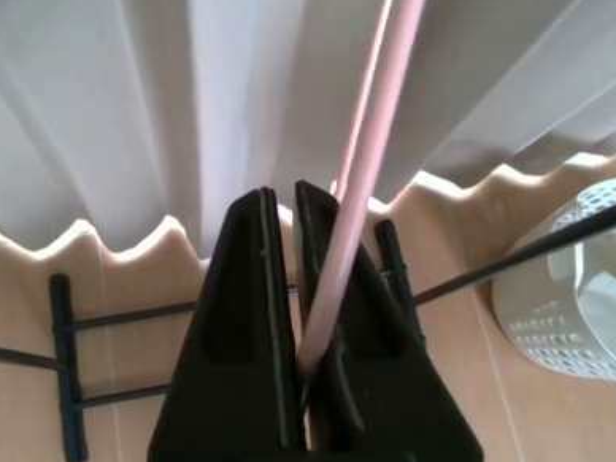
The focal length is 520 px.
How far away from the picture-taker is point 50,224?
101.7cm

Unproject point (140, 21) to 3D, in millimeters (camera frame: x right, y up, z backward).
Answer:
(-163, 205, -486)

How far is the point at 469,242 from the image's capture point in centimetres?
129.9

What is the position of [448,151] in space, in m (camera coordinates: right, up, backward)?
(0.301, 0.174, -1.170)

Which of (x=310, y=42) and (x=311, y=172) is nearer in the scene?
(x=310, y=42)

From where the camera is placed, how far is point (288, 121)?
83.7 centimetres

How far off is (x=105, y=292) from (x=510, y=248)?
961mm

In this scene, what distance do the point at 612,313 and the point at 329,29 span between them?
2.791ft

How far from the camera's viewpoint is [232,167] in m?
0.782

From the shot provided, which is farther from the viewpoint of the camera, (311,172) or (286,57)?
(311,172)

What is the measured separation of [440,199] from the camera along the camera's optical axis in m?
1.324

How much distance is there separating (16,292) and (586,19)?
1168 mm

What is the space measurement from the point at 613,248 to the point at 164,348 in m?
1.035

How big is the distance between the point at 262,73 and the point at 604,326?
866mm

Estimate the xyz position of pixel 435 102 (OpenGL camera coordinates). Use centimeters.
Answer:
(19.7, 20.2, -83.8)

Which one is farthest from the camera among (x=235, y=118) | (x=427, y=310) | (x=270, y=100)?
(x=427, y=310)

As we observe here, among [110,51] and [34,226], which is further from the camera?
[34,226]

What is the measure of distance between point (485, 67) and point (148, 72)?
17.74 inches

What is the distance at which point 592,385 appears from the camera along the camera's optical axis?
1.240m

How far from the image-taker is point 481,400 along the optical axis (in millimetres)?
1188

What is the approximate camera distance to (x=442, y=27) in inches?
27.18

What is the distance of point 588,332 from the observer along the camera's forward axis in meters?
0.930

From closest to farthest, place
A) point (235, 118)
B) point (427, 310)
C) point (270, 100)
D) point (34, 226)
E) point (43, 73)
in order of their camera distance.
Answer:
point (43, 73), point (235, 118), point (270, 100), point (34, 226), point (427, 310)
